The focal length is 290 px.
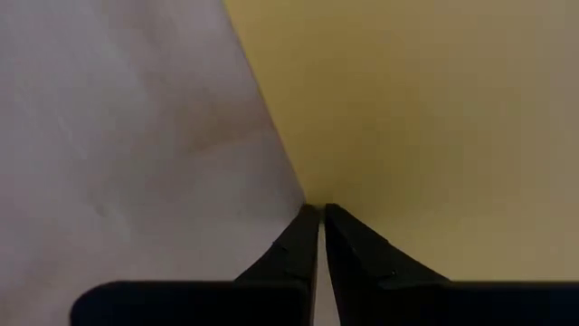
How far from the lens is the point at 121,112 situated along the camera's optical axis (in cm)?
8.8

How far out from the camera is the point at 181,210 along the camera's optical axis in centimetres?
10.1

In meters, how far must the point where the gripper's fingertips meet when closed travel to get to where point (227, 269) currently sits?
0.040

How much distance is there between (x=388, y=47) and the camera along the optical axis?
3.21 inches

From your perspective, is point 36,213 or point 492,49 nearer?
point 492,49

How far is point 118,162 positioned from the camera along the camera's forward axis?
0.094 metres

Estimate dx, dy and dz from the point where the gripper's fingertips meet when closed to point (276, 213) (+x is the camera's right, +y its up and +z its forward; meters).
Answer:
(-0.015, 0.002, -0.010)

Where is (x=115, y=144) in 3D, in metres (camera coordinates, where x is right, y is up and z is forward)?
(-0.055, 0.006, 0.092)

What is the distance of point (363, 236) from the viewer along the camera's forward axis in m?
0.075

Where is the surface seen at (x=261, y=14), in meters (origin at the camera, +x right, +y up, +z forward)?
(-0.008, 0.040, 0.079)

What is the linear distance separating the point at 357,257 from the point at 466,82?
6.1 cm

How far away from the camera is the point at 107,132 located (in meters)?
0.090

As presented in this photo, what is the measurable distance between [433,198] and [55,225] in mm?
133

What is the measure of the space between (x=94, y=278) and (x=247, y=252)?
63 mm

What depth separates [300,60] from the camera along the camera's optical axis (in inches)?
3.22

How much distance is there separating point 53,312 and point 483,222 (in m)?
0.172

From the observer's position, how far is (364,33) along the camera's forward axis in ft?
0.263

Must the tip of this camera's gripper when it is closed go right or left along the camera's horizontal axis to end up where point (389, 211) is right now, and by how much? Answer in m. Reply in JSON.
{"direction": "right", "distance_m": 0.023}

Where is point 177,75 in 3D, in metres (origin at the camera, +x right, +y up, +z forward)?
(-0.032, 0.025, 0.083)

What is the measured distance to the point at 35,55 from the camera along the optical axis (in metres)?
0.082

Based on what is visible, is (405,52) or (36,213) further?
(36,213)

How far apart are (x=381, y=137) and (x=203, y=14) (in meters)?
0.062

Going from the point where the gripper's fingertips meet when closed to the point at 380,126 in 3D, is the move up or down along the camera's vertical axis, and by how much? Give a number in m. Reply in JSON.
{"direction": "up", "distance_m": 0.030}

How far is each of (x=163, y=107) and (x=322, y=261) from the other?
67 millimetres
